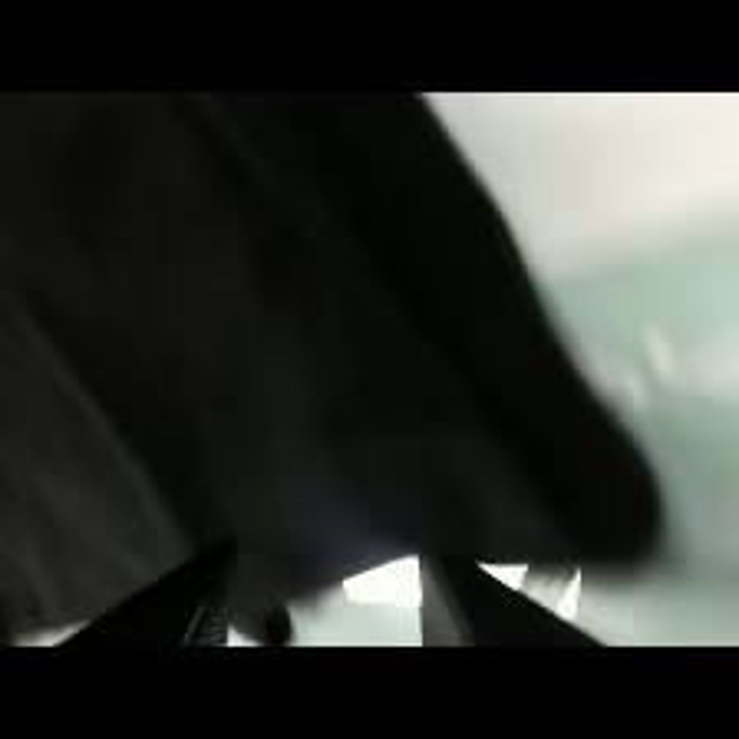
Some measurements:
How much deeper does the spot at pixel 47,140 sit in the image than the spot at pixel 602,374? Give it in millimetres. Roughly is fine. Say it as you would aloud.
sixty-six millimetres
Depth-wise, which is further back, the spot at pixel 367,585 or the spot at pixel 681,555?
the spot at pixel 367,585
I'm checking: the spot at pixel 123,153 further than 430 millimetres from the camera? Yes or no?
no
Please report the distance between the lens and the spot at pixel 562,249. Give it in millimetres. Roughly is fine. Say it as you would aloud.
one hundred twenty-six millimetres
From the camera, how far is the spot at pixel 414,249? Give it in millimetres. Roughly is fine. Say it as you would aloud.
one hundred forty-four millimetres
